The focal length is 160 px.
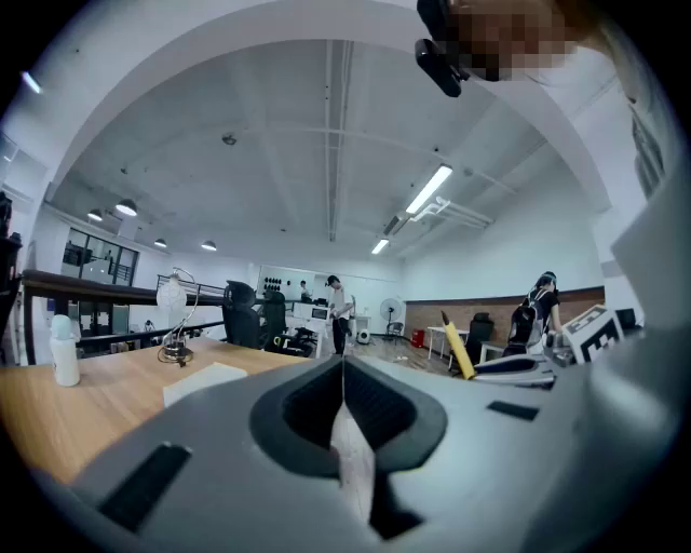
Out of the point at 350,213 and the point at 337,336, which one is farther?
the point at 350,213

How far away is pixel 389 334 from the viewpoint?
5.314 m

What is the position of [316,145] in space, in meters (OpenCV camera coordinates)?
(-0.418, -2.059, 2.145)

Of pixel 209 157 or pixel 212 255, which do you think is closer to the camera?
pixel 209 157

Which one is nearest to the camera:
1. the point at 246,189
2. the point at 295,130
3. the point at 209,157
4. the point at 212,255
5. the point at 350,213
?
the point at 295,130

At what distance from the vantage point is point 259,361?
74.3cm

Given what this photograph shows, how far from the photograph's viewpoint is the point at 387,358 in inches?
131.17

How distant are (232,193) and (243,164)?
1107mm

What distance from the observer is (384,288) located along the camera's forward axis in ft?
18.736

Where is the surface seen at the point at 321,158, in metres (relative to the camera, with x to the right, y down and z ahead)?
(-0.379, -2.008, 2.413)

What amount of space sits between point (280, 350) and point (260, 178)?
3184 millimetres

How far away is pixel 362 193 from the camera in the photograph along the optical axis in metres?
3.255

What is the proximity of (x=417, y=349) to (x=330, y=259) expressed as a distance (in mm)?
3965

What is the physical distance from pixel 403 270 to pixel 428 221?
257.6 cm

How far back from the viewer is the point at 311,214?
4262mm

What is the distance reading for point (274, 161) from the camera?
7.907 ft

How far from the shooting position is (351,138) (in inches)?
75.96

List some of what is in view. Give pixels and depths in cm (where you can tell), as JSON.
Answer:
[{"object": "knife", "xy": [456, 349]}, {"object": "box", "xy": [212, 380], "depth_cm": 36.4}]
